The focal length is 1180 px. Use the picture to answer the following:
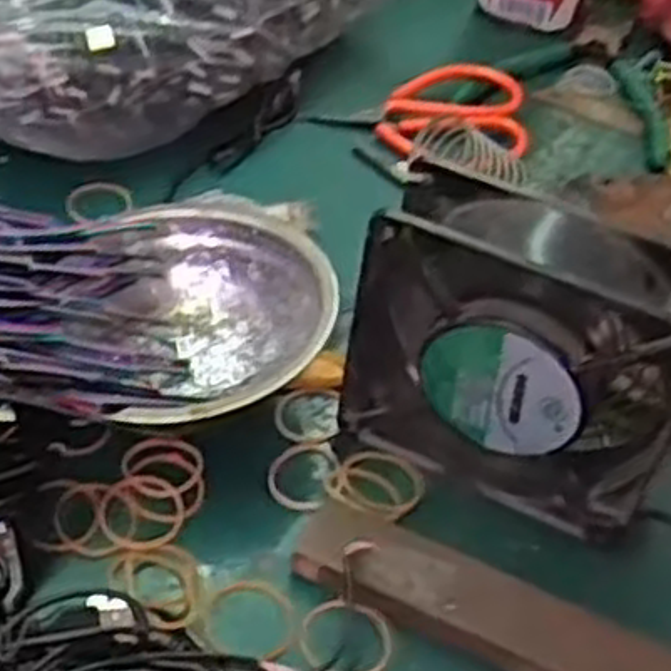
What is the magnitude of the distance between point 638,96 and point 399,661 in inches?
15.61

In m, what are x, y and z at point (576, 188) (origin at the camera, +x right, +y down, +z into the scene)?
(0.120, -0.074, 0.608)

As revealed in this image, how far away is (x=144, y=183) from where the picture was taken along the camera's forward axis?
0.60 m

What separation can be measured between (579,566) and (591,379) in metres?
0.08

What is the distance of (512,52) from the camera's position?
0.75 meters

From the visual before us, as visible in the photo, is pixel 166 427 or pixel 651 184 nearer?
pixel 166 427

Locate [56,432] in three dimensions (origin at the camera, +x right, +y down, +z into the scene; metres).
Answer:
(-0.112, 0.039, 0.464)

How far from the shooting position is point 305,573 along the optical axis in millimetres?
430

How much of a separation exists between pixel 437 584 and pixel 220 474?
98mm

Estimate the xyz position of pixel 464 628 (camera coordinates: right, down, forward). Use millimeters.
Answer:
(45, 102, 413)

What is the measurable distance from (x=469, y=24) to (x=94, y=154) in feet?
0.98

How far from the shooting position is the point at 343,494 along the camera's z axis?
1.501ft

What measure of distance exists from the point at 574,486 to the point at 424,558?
65mm

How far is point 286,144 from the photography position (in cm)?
62.5

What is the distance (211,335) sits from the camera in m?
0.51

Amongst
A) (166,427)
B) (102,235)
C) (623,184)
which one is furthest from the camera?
(623,184)

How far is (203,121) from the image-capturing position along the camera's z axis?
0.62 meters

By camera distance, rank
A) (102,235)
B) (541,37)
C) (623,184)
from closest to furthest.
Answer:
(102,235)
(623,184)
(541,37)

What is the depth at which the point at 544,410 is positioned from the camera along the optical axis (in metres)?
0.43

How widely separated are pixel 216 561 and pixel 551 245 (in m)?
0.17

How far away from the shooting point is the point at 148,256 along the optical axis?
1.678 ft

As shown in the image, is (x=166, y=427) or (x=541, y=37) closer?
(x=166, y=427)

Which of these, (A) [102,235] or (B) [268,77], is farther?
(B) [268,77]
